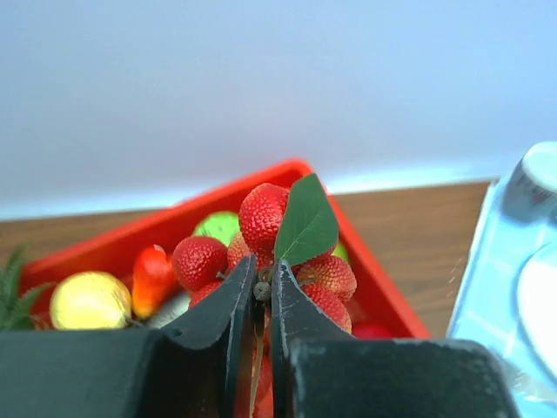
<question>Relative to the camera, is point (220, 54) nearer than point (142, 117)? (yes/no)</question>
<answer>yes</answer>
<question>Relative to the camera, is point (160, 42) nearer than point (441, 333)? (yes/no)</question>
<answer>yes</answer>
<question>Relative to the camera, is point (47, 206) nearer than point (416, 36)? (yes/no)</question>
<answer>no</answer>
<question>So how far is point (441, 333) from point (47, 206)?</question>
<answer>55cm</answer>
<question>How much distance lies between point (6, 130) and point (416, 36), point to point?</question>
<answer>45cm</answer>
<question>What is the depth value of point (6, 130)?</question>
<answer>38cm</answer>
